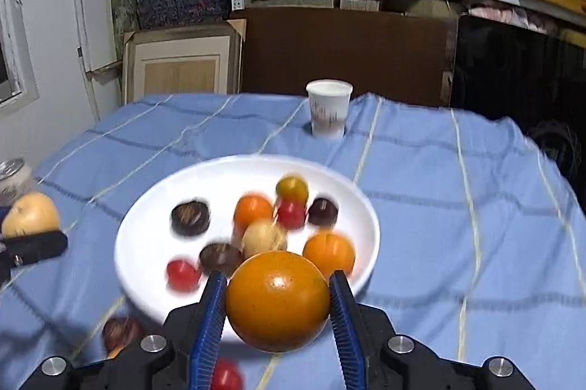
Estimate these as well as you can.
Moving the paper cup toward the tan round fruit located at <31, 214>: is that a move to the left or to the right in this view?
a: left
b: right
a

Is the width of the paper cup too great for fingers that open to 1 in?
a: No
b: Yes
b

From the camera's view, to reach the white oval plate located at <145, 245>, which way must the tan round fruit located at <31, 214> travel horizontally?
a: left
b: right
b

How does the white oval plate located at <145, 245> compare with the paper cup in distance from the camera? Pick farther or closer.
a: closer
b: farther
a

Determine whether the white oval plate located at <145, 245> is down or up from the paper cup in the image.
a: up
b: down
b

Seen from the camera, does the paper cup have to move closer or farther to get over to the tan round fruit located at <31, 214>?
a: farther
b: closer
b

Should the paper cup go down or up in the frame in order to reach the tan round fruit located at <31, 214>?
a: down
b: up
a

